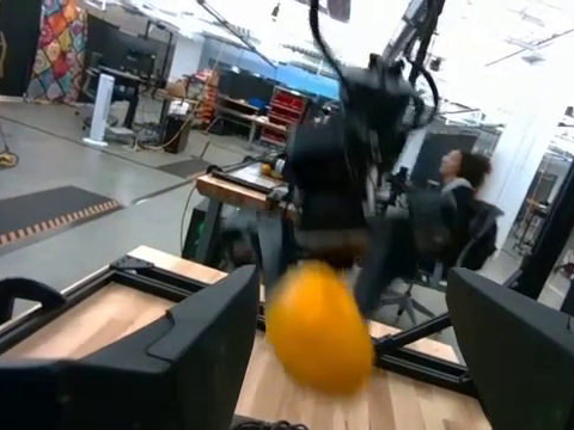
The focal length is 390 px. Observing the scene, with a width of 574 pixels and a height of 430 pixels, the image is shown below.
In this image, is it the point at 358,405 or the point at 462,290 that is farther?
the point at 358,405

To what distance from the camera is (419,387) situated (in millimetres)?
679

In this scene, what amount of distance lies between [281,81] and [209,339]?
5.59 metres

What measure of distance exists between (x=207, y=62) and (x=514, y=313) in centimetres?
592.9

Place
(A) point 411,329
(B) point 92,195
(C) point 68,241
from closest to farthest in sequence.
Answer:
(A) point 411,329 → (C) point 68,241 → (B) point 92,195

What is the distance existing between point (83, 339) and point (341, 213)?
1.531ft

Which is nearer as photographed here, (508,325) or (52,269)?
(508,325)

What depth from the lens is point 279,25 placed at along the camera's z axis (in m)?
5.17

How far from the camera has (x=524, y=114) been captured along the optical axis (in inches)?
177.48

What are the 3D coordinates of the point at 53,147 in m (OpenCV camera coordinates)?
(-2.540, -0.740, 4.484)

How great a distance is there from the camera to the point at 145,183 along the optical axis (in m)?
4.24

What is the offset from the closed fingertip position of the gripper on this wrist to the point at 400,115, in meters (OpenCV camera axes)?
(0.074, -0.104, 0.209)

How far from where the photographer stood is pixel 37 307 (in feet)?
1.96

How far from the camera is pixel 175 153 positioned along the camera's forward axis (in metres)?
5.83

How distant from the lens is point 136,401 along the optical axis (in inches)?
1.98

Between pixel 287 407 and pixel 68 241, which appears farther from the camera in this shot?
pixel 68 241

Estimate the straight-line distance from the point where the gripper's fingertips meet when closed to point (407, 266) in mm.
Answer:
213

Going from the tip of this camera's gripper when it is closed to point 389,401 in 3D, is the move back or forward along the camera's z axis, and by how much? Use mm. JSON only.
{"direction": "forward", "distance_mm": 511}

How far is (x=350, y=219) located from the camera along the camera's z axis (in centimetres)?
30.7

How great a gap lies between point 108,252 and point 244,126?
3.39 metres

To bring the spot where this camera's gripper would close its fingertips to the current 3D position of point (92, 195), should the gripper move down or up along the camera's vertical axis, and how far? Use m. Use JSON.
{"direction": "up", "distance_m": 0.190}

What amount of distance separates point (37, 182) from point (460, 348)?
13.036 feet

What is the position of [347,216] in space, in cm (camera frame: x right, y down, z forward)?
(4.9, 0.1, 30.7)

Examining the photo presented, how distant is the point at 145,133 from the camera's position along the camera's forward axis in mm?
5600

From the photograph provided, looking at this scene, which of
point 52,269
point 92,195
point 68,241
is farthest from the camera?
point 92,195

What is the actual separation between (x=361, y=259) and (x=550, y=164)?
17.380 feet

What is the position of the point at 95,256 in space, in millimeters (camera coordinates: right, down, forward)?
(-1205, 261, 2569)
